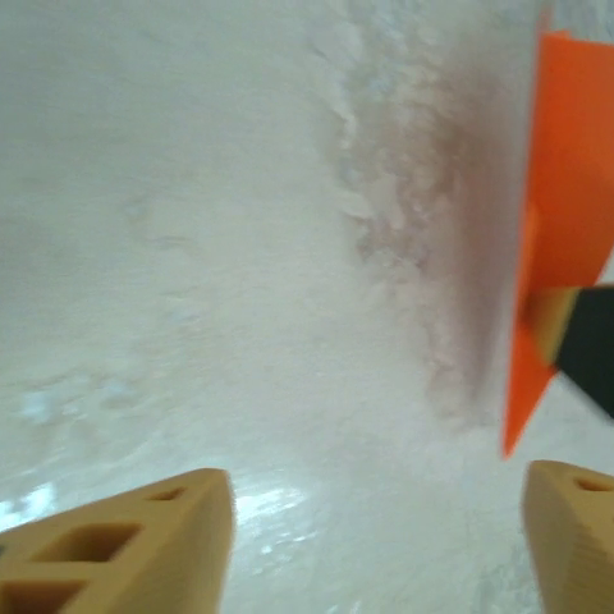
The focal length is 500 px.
Compute the distance from the fingertips to the orange paper @ [609, 101]. Roughly is fine. Write numbers in words.
twenty centimetres
